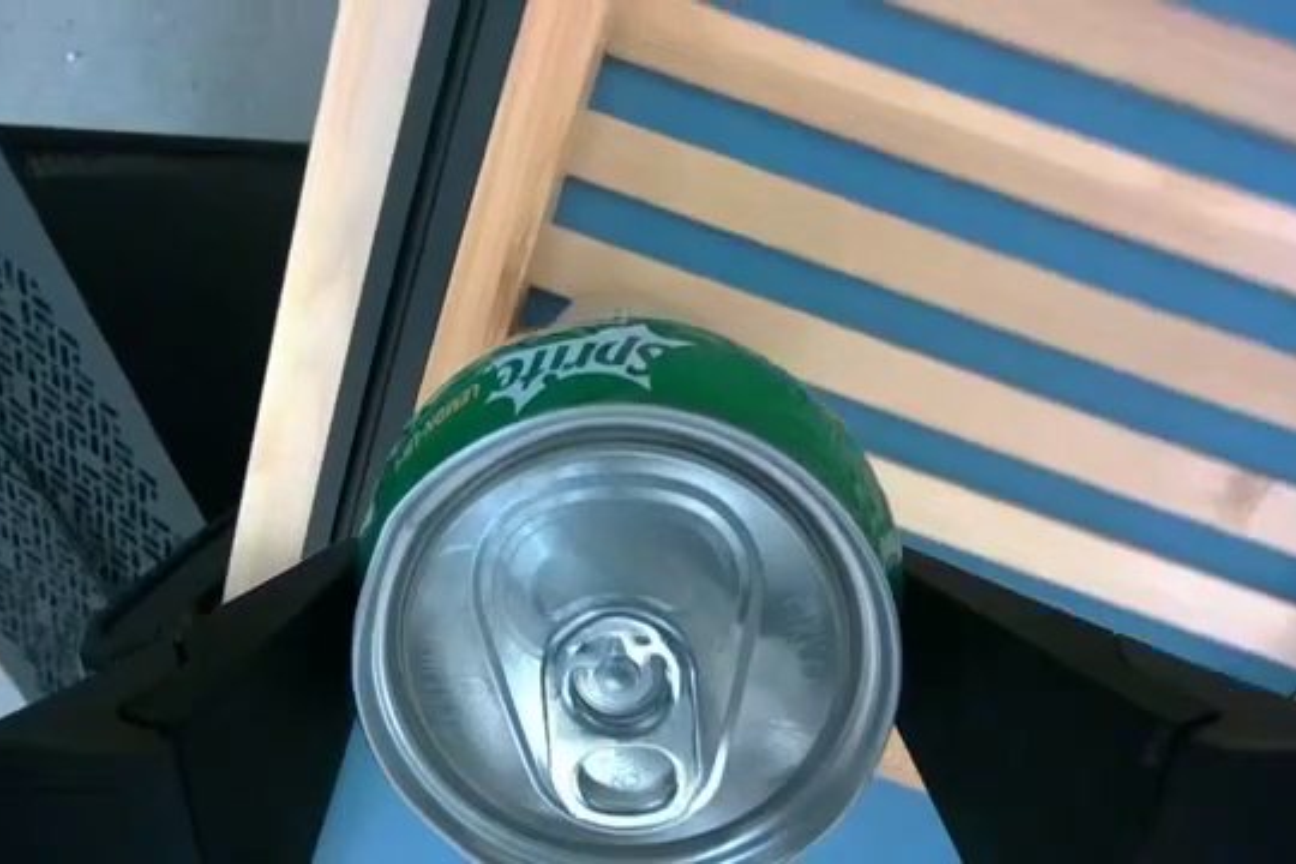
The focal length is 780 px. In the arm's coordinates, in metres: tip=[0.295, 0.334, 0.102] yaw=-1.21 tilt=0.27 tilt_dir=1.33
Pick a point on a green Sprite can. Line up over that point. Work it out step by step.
Green Sprite can: pixel (627, 598)
Where the gripper would land: (617, 573)
Offset right in the image ≈ 0.005 m
Offset up in the image ≈ 0.009 m (as if seen from straight overhead; perspective puts the point's pixel below the landing spot)
Image right, in the arm's axes = (cos(yaw), sin(yaw)) = (cos(-1.21), sin(-1.21)) = (0.353, -0.936)
Image up, in the arm's axes = (-sin(yaw), cos(yaw)) = (0.936, 0.353)
Move = offset right * image right + offset up * image up = 0.005 * (0.353, -0.936) + 0.009 * (0.936, 0.353) = (0.010, -0.002) m
Target = tip + move = (0.295, 0.334) + (0.010, -0.002) = (0.305, 0.332) m
Distance to move = sqrt(0.010^2 + (-0.002)^2) = 0.010 m
Lined up to begin with (within 0.02 m)? 0.010 < 0.02, so yes
